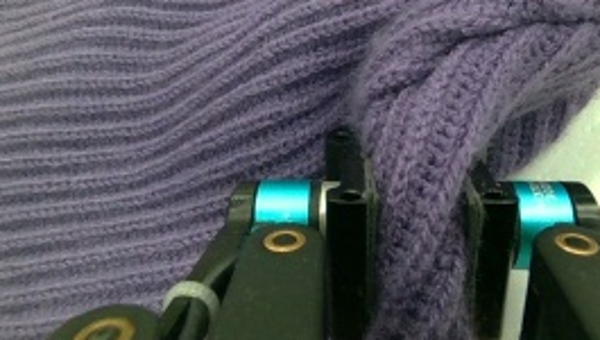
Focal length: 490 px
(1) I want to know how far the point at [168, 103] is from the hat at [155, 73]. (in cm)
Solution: 1.0 centimeters.
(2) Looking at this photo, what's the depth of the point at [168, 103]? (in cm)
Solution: 10.8 centimeters.
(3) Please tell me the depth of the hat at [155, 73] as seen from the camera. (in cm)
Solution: 11.3 centimeters.
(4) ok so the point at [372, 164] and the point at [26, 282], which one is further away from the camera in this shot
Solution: The point at [26, 282].
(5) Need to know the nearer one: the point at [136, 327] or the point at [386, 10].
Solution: The point at [136, 327].
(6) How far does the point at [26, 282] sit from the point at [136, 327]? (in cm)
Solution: 5.8 centimeters.
